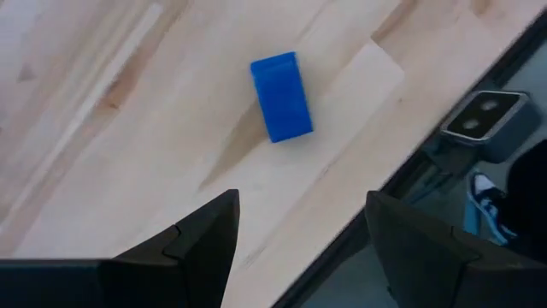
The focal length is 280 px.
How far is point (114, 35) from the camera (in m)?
0.204
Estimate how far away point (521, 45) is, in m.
0.232
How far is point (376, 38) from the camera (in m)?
0.222
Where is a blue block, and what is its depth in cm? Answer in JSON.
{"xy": [282, 97], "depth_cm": 20.8}
